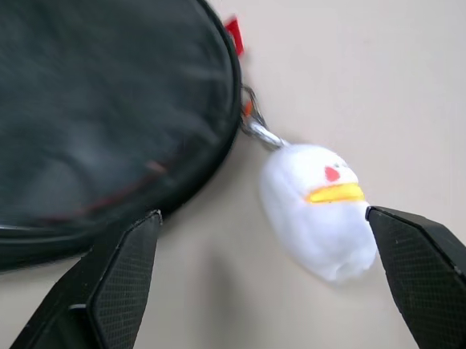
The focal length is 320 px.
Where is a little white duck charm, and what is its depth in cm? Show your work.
Position in the image: (320, 208)
Edge pixels: (276, 233), (361, 190)
Size in pixels = √((361 - 276)² + (233 - 190)²) = 95 px
Actual size ≈ 4.8 cm
Distance from the camera = focal length × actual size / size in pixels = 320 × 4.8 / 95 = 16.2 cm
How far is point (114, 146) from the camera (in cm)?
14.8
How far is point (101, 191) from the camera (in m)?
0.137
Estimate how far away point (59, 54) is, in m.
0.162
